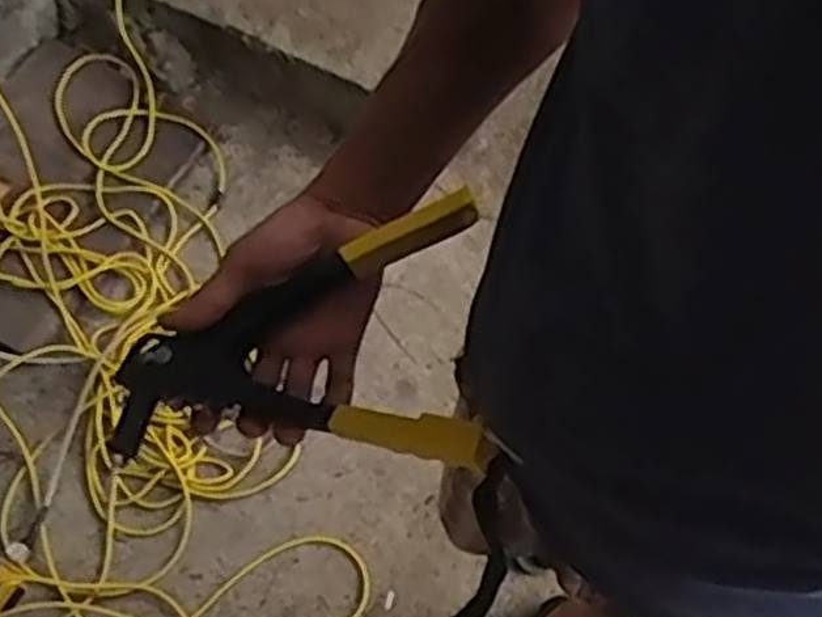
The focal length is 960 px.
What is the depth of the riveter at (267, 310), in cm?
57.2
